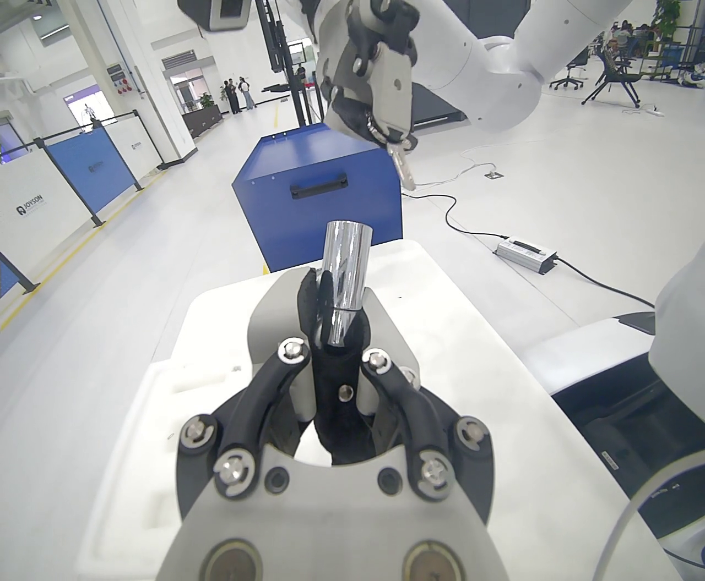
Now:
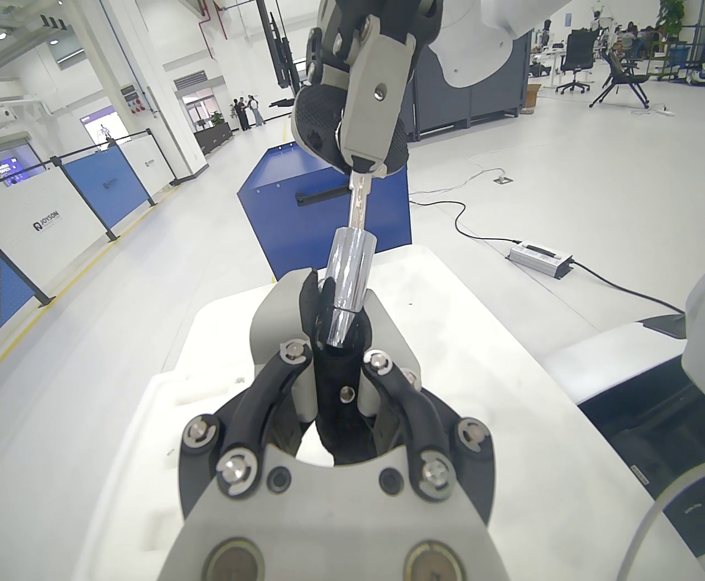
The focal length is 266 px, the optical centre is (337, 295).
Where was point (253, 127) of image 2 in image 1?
[244, 111]
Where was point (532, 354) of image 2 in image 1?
[515, 346]
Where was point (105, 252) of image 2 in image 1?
[90, 238]
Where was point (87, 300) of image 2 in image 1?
[72, 287]
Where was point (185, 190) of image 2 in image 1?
[173, 174]
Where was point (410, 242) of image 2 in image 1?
[401, 236]
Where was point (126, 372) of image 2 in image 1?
[115, 360]
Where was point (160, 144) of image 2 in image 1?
[147, 127]
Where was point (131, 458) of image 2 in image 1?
[131, 443]
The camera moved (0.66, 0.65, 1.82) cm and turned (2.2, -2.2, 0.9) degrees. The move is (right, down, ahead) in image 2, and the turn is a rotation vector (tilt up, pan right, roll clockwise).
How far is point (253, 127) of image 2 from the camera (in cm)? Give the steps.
Same point in image 1: (244, 111)
Lens distortion: small
With the camera's turn undone = (244, 111) rotated by (-2.2, 2.2, -0.9) degrees = (255, 129)
Disparity in x = 255 - 253 = 2 px, too small to triangulate
Depth ≈ 656.6 cm
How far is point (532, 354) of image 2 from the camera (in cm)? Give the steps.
Same point in image 1: (515, 346)
Lens distortion: too large to triangulate
Depth ≈ 100.2 cm
